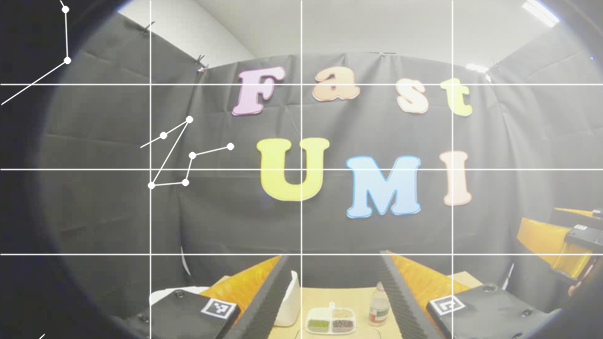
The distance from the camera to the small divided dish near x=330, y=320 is 51cm.
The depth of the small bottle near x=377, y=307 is 42cm.
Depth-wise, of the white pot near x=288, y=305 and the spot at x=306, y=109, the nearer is the white pot near x=288, y=305.
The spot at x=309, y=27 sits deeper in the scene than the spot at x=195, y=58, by 71cm.
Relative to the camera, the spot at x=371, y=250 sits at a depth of 86cm.
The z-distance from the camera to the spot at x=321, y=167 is 93cm.
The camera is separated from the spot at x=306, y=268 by 90cm.
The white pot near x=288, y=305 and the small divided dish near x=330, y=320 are 18cm apart.
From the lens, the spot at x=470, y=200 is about 76cm away.
